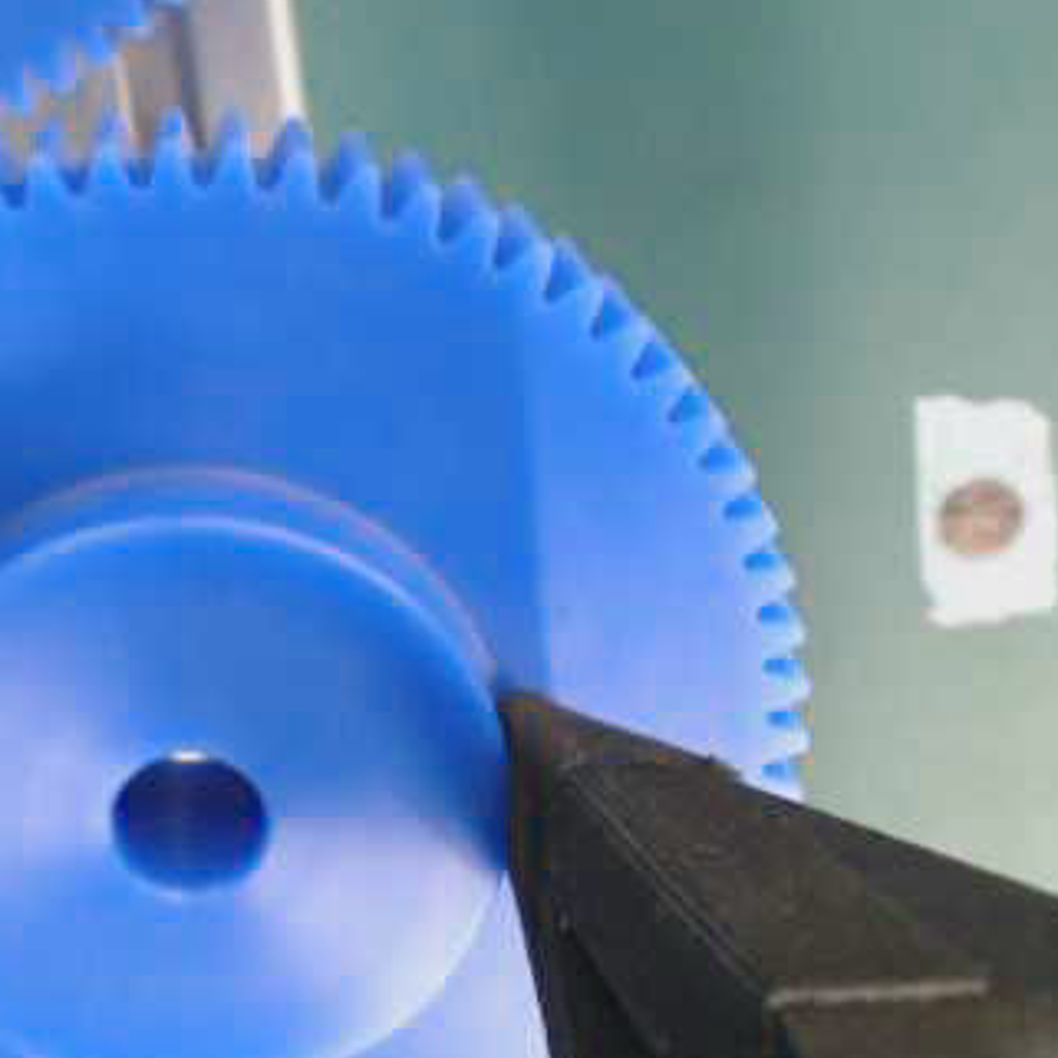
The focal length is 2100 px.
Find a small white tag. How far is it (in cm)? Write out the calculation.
Position in the image: (987, 469)
Edge pixels: (988, 403), (988, 621)
Span in the image = 621 - 403 = 218 px
True span ≈ 3.1 cm
Depth = focal length * true span / span in the image = 2100 * 3.1 / 218 = 29.9 cm
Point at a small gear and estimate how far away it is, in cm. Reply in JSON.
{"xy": [232, 578], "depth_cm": 14.0}
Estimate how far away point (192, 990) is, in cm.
15.0
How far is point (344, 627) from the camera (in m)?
0.14
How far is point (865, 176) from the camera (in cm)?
27.0
